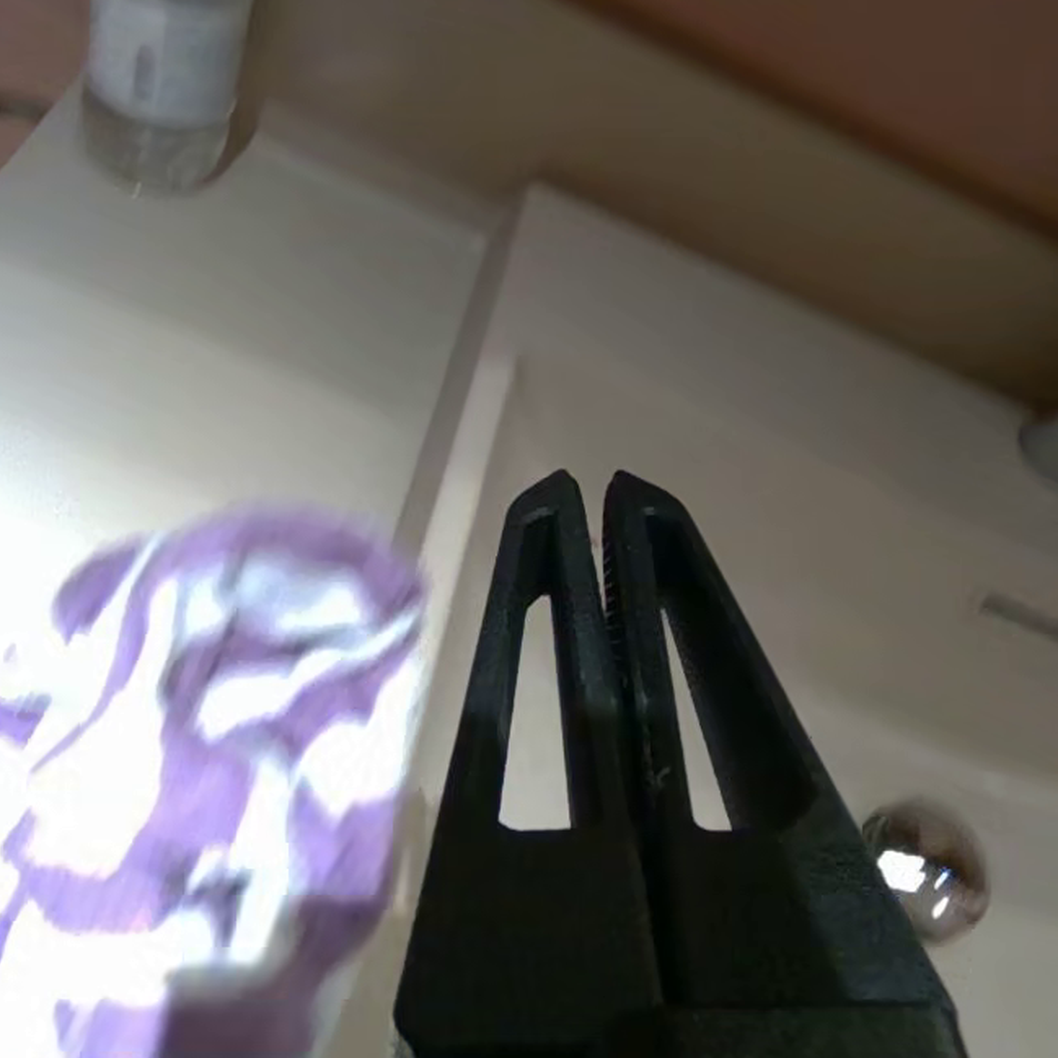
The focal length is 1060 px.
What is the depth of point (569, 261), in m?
0.49
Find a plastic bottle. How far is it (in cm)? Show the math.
Position in the image: (145, 39)
Edge pixels: (87, 64), (236, 77)
Span in pixels = √((236 - 87)² + (77 - 64)²) = 150 px
Physical span ≈ 6.3 cm
Depth = focal length · physical span / span in pixels = 1060 · 6.3 / 150 = 44.5 cm
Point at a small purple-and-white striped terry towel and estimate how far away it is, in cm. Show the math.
Position in the image: (204, 711)
Edge pixels: (27, 793), (393, 814)
Span in pixels = √((393 - 27)² + (814 - 793)²) = 367 px
Physical span ≈ 9.4 cm
Depth = focal length · physical span / span in pixels = 1060 · 9.4 / 367 = 27.1 cm
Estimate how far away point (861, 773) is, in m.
0.52
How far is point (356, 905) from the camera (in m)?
0.27
